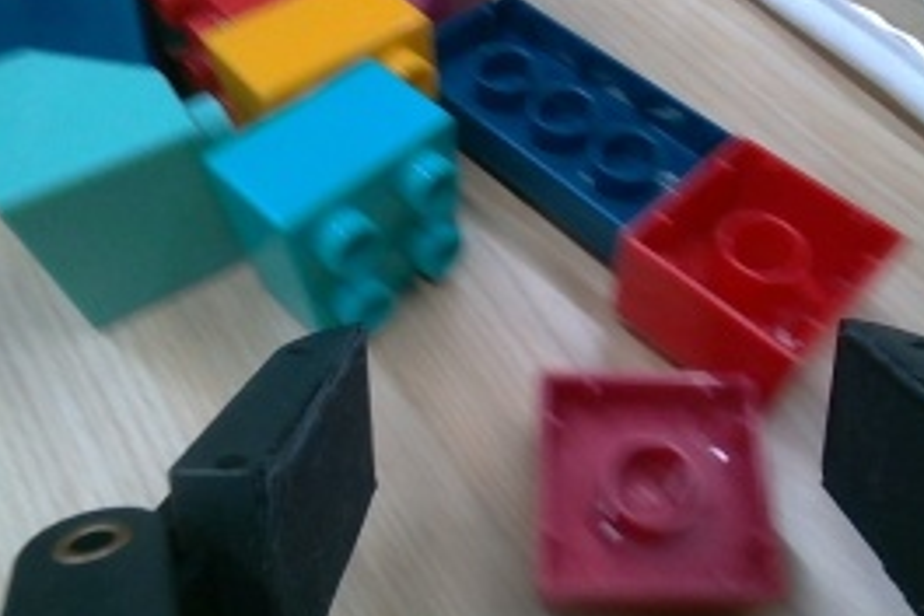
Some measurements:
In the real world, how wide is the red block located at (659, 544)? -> about 3.1 cm
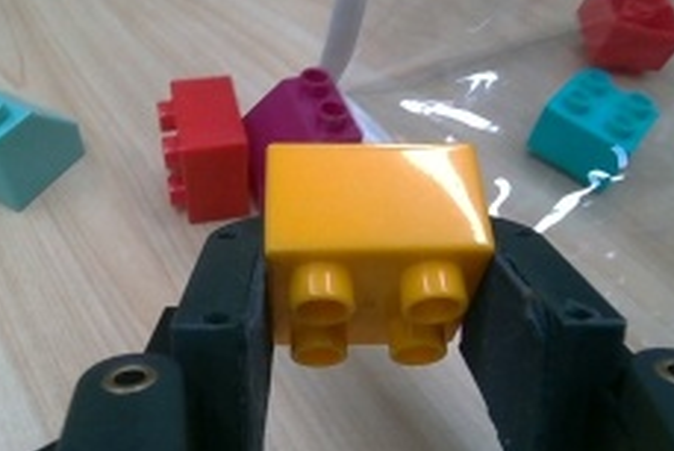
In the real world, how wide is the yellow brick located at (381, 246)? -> about 3.1 cm
